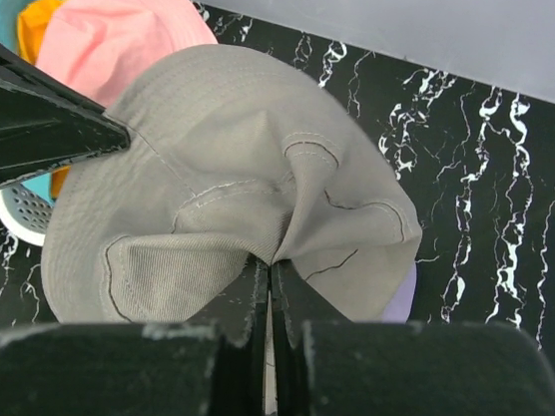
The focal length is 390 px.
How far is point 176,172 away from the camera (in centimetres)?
20.2

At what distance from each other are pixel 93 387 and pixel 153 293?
0.13 metres

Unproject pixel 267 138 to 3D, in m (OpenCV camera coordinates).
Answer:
(-0.005, -0.031, 0.171)

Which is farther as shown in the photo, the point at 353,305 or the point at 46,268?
the point at 46,268

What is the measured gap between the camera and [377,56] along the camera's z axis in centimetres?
54.0

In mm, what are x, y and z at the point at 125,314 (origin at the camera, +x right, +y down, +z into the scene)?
(-63, 44, 161)

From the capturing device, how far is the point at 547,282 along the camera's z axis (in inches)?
17.78

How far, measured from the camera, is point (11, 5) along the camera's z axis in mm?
420

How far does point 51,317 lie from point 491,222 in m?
0.53

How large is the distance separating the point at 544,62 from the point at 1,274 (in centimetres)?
69.6

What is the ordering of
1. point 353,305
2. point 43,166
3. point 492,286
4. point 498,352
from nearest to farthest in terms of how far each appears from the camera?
point 498,352, point 353,305, point 43,166, point 492,286

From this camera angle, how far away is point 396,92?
1.717ft

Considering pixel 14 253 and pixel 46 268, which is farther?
pixel 14 253

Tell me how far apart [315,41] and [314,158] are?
450 millimetres

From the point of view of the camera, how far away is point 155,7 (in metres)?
0.43

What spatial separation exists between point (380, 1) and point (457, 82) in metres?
0.16

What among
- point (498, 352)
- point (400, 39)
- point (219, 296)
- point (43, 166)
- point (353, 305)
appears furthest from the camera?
point (400, 39)

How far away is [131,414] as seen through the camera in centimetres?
3.0

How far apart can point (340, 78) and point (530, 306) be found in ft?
1.19

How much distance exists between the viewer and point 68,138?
205 mm

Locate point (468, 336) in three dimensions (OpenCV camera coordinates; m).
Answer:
(0.016, 0.011, 0.033)

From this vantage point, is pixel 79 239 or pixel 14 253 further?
pixel 14 253

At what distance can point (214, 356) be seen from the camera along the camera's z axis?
0.04 meters
